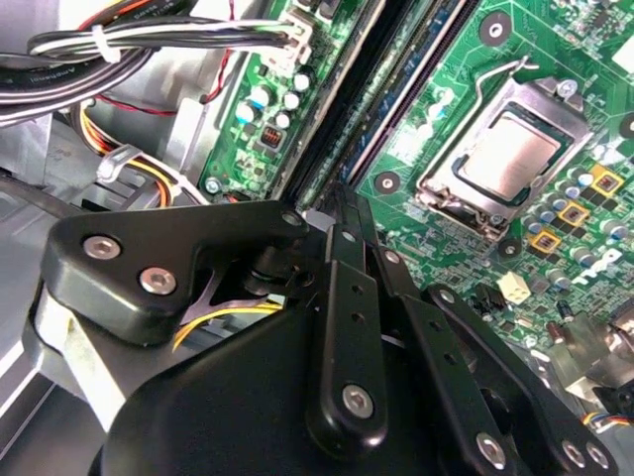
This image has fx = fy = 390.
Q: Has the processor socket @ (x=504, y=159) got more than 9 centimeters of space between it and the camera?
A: yes
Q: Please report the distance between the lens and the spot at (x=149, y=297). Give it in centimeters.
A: About 7.2 centimeters from the camera.
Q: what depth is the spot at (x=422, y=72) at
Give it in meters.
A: 0.159 meters or so.
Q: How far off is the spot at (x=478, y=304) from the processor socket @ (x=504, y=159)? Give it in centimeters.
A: Looks like 8.7 centimeters.
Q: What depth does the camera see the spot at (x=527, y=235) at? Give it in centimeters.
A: The camera is 19.3 centimeters from the spot at (x=527, y=235).
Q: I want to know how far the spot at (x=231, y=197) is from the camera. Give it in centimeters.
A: Maybe 19.8 centimeters.
